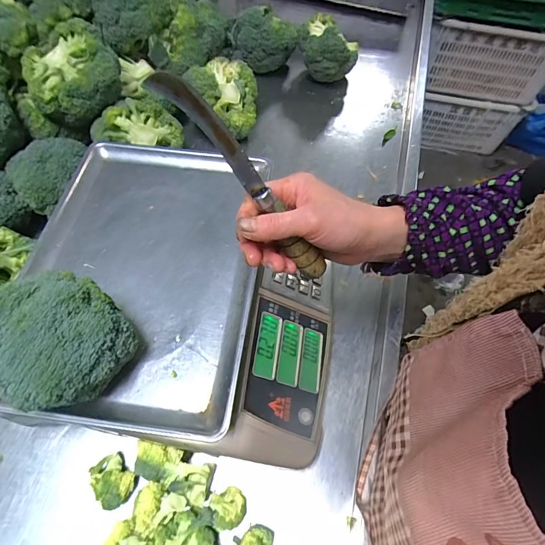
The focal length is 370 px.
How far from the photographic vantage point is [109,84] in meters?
0.507

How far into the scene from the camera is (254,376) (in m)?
0.387

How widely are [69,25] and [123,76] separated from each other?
4.51 inches

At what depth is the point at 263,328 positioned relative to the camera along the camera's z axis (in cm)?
42.0

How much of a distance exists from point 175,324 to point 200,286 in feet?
0.158

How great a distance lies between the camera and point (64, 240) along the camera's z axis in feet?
1.378

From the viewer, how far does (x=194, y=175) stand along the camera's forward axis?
18.53 inches

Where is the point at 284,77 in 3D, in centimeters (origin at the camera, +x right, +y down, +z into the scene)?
(2.4, -40.3, 76.2)

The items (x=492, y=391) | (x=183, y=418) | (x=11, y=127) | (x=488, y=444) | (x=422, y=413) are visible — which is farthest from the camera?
(x=11, y=127)

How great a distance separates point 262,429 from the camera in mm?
372

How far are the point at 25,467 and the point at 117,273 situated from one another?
0.238 metres

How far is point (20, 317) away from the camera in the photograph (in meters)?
0.271

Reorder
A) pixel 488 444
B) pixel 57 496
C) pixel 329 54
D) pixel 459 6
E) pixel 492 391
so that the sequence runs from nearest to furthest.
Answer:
pixel 488 444, pixel 492 391, pixel 57 496, pixel 329 54, pixel 459 6

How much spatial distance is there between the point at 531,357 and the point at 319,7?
982mm

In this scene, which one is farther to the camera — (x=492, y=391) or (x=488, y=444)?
(x=492, y=391)

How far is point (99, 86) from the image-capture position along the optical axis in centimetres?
49.8

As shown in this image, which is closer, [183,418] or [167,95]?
[167,95]

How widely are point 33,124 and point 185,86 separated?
407 mm

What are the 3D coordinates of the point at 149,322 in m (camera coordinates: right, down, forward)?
(-0.126, 0.051, 0.379)

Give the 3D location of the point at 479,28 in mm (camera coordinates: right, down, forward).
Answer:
(731, -860, 1304)

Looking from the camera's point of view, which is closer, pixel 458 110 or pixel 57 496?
pixel 57 496

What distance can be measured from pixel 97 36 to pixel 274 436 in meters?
0.554

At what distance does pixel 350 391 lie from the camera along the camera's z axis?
0.454 meters
